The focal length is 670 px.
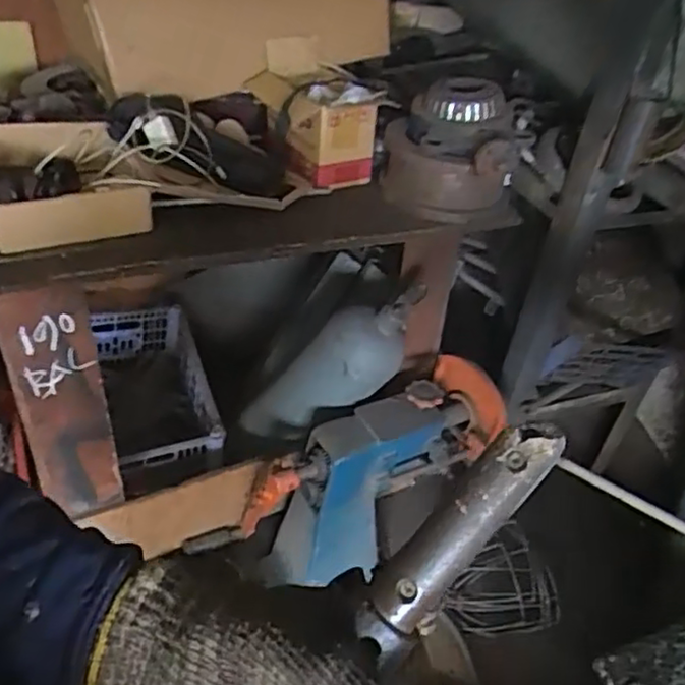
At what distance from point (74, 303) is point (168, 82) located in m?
0.726

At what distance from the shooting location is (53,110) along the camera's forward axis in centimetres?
121.4

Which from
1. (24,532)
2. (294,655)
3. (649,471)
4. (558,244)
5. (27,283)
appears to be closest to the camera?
(294,655)

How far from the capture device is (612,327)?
52.53 inches

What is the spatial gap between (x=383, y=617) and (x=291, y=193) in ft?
2.736

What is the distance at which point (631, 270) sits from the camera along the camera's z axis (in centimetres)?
133.5

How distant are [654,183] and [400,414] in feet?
1.910

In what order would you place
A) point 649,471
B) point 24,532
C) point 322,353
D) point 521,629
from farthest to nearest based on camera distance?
1. point 649,471
2. point 521,629
3. point 322,353
4. point 24,532

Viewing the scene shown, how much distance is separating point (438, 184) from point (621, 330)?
0.516 m

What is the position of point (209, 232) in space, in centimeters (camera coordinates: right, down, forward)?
(-19.3, -15.9, 97.0)

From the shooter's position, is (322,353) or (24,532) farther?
(322,353)

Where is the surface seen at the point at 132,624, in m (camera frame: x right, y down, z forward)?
(-0.094, 0.126, 0.301)

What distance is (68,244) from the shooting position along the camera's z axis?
0.914 metres

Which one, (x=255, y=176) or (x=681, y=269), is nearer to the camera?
(x=255, y=176)

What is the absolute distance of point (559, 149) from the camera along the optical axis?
113.1 cm

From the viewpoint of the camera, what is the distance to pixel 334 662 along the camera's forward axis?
270 millimetres

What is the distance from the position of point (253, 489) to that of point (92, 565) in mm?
919

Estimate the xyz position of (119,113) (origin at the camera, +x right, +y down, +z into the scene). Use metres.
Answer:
(-0.357, -0.367, 1.071)

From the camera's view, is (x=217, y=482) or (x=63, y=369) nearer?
(x=63, y=369)

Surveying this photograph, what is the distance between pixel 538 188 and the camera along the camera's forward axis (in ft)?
3.833

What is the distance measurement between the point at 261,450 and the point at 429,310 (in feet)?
1.465

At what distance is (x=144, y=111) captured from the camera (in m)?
1.067

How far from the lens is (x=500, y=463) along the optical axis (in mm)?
284
